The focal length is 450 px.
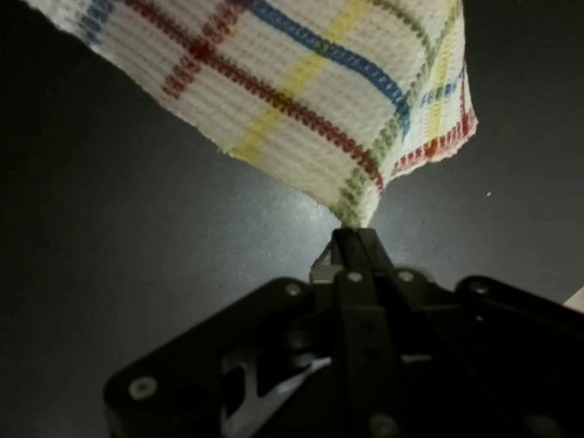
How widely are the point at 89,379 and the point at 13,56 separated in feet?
0.806

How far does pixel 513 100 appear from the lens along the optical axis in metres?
0.314

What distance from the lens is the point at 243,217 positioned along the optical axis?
29.1 centimetres

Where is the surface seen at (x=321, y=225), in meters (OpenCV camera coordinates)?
(0.021, 0.005, 0.322)

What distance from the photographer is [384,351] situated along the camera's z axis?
9.1 cm

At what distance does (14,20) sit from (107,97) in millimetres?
47

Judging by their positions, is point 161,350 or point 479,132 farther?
point 479,132

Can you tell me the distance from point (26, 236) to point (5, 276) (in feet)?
0.106

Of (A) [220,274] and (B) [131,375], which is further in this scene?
(A) [220,274]

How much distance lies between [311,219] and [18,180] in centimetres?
18.0

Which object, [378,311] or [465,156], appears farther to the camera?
[465,156]

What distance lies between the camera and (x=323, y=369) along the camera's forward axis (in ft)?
0.311

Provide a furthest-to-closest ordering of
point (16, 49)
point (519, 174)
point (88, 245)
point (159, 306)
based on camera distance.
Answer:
point (519, 174) > point (159, 306) > point (88, 245) > point (16, 49)

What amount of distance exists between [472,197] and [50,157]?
1.000 feet

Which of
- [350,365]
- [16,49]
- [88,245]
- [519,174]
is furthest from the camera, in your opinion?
[519,174]

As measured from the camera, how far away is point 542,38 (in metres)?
0.288

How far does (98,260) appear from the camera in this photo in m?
0.270

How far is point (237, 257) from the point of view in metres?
0.311

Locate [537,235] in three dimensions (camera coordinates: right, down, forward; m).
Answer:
(0.236, 0.016, 0.439)

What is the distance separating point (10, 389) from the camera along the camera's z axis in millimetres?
311

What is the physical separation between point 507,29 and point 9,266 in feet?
1.060

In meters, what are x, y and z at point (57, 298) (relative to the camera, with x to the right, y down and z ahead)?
(-0.148, 0.050, 0.276)

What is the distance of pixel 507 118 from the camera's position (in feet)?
1.058
